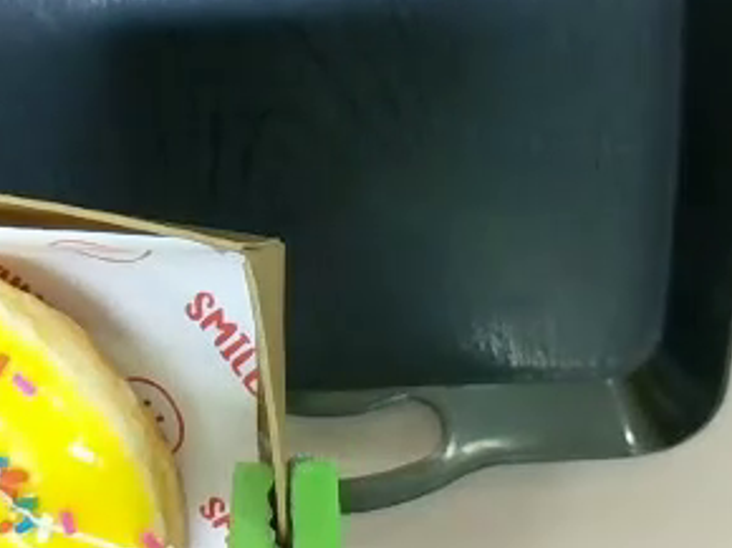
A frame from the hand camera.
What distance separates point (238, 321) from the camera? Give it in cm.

Approximately 14.3 centimeters

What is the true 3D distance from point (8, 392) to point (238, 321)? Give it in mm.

Approximately 39 millimeters

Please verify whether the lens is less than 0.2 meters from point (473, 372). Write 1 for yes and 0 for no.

0

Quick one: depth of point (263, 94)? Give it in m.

Approximately 0.296 meters

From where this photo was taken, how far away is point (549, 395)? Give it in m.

Approximately 0.339 meters

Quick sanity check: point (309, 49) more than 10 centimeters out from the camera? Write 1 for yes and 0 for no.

1

